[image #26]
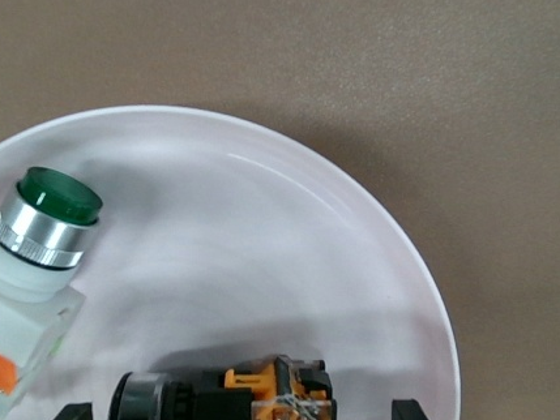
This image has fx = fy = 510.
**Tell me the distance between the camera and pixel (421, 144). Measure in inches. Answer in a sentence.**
Pixel (421, 144) sits about 6.3 inches away.

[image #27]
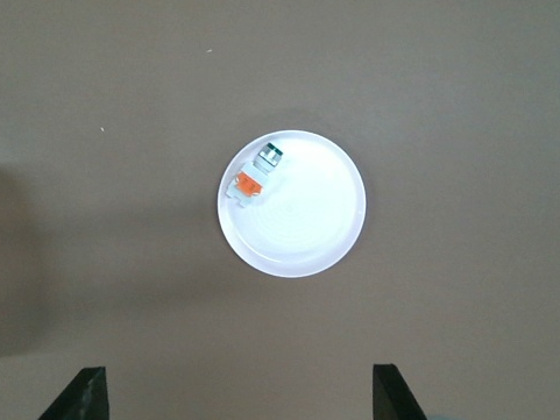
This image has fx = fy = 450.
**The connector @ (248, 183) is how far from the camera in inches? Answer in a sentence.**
I'd say 21.5 inches.

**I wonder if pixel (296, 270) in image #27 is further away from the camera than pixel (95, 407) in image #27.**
Yes

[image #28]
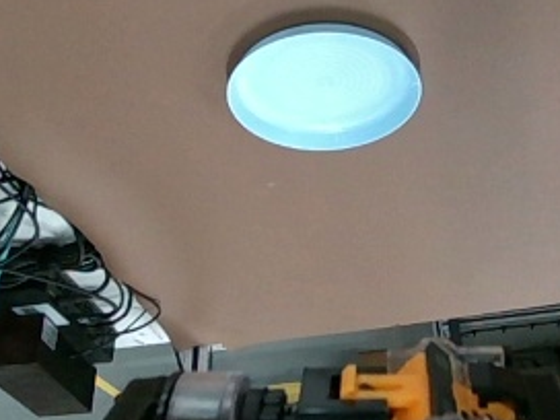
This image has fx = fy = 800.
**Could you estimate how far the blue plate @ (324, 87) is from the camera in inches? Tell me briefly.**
30.8 inches, roughly.

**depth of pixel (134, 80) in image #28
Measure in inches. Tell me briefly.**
Maybe 30.9 inches.

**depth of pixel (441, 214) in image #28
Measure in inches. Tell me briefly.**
40.4 inches.

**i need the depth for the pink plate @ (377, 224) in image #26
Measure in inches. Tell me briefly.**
About 6.1 inches.

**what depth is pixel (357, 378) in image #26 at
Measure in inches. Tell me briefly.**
Looks like 6.7 inches.

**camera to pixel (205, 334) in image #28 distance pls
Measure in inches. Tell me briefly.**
About 54.4 inches.

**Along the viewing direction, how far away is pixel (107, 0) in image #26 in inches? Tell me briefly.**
Estimated at 6.1 inches.

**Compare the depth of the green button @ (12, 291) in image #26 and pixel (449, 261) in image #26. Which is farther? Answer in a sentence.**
Pixel (449, 261) in image #26 sits farther back.

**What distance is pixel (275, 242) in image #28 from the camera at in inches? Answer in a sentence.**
That's 42.8 inches.

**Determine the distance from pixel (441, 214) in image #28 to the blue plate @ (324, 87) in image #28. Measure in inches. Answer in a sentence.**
It's about 12.7 inches.

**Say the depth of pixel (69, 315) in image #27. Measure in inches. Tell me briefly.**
23.3 inches.

